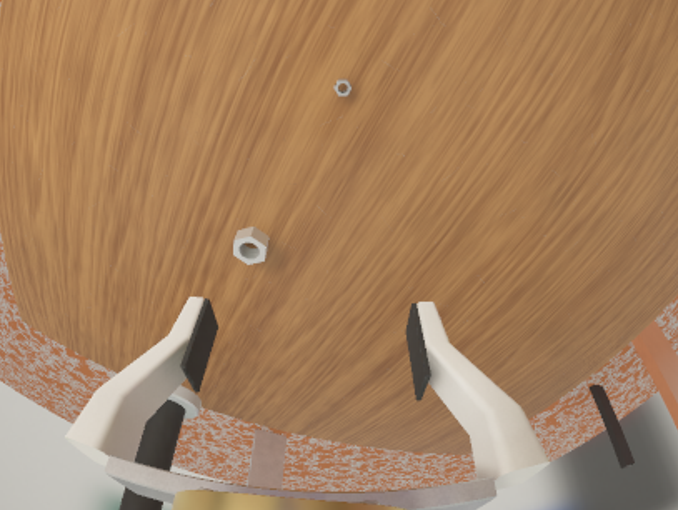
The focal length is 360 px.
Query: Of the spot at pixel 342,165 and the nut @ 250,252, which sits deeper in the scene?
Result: I'd go with the nut @ 250,252.
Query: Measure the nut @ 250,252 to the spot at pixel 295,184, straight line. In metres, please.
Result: They're about 0.072 metres apart.
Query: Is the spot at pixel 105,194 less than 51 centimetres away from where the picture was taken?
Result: Yes
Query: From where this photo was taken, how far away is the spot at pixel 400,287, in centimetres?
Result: It's 31.7 centimetres away.
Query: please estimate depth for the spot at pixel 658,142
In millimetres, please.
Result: Somewhere near 222 millimetres.
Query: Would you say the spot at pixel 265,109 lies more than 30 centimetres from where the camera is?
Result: No
